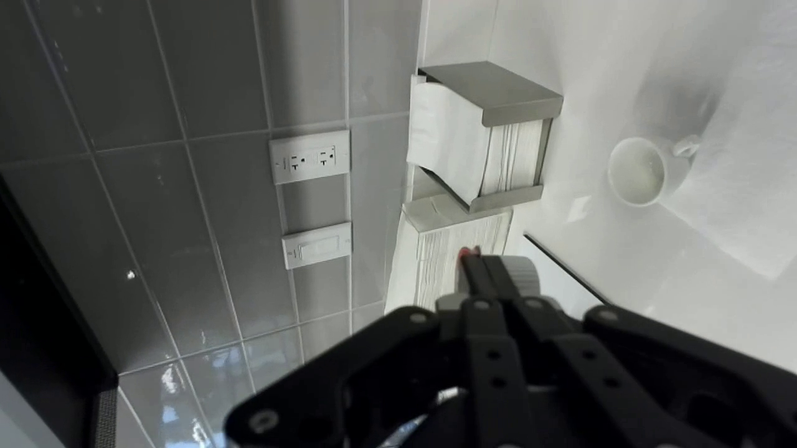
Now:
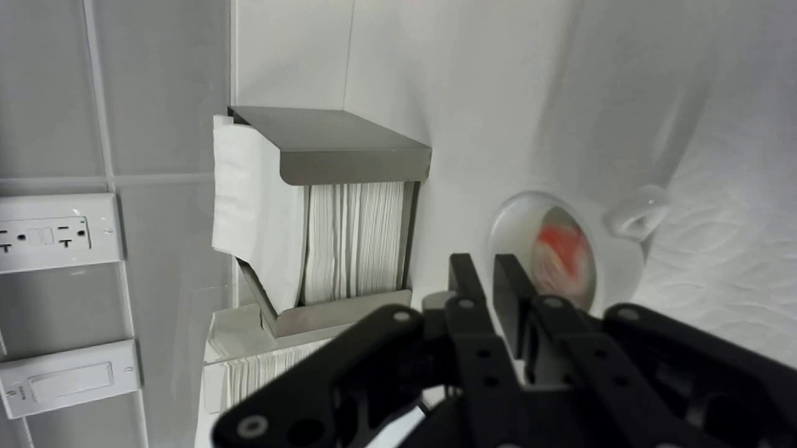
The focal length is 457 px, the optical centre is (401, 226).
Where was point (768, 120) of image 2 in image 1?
[750, 104]
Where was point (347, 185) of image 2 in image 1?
[513, 124]
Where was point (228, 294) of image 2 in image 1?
[403, 193]
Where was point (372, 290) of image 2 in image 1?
[519, 186]
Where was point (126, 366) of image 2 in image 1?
[346, 238]
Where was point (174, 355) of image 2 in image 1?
[371, 232]
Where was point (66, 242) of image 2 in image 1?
[323, 162]
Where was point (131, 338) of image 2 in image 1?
[349, 221]
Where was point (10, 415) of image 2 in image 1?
[287, 267]
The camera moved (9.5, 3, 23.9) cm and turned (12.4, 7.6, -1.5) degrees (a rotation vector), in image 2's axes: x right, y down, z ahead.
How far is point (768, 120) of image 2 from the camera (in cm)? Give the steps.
Same point in image 1: (750, 104)
Lens distortion: small
Without the rotation = (750, 104) rotated by (-12.4, -7.6, 1.5) degrees = (656, 219)
Disparity in x = 656 - 768 = -112 px
Pixels from centre = 656 - 401 = 255 px
Depth = (focal length × move right - pixels from centre × move ahead) / disparity = (457 × 9.5 - 255 × 23.9) / (-112) = (4341.5 - 6094.5) / (-112) = -1753 / (-112) = 15.7 cm
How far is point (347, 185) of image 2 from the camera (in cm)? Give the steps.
Same point in image 1: (513, 124)
Lens distortion: small
Without the rotation = (513, 124) rotated by (-12.4, -7.6, 1.5) degrees = (450, 228)
Disparity in x = 450 - 347 = 103 px
Pixels from centre = 450 - 401 = 49 px
Depth = (focal length × move right - pixels from centre × move ahead) / disparity = (457 × 9.5 - 49 × 23.9) / 103 = (4341.5 - 1171.1) / 103 = 3170.4 / 103 = 30.8 cm
